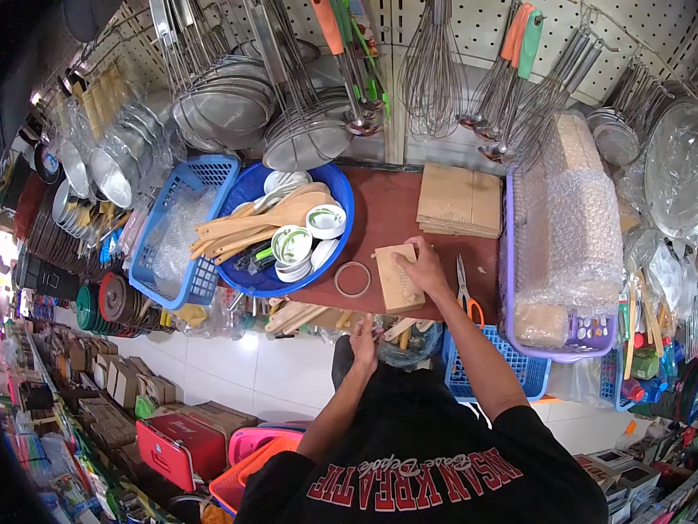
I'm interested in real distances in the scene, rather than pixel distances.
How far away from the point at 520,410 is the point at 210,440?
170.7 centimetres

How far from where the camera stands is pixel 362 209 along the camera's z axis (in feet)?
2.268

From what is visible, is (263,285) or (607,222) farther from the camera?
(263,285)

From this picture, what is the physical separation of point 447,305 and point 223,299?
3.064ft

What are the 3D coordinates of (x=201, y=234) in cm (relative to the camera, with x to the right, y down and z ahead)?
(-31.1, -5.7, 50.0)

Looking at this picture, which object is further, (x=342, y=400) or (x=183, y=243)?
(x=183, y=243)

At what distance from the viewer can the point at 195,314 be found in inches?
39.19

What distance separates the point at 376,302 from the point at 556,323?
0.420m

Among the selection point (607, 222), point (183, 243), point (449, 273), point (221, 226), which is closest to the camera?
point (607, 222)

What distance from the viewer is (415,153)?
27.69 inches

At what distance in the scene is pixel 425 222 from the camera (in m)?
0.629

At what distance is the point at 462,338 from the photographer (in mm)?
427

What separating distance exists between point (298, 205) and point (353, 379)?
0.398 meters

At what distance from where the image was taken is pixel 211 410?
4.208ft

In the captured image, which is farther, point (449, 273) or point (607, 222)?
point (449, 273)

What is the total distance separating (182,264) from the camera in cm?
65.5

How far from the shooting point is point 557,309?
0.446 meters

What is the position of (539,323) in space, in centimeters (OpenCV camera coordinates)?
(39.3, 12.9, 44.5)

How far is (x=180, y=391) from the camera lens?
146.0cm

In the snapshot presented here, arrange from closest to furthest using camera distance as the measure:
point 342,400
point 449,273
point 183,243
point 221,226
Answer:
point 342,400
point 221,226
point 449,273
point 183,243

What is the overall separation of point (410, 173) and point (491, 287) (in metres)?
0.376

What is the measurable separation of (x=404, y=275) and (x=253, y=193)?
0.435 meters

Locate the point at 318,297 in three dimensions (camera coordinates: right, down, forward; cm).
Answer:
(-7.5, 8.6, 65.1)
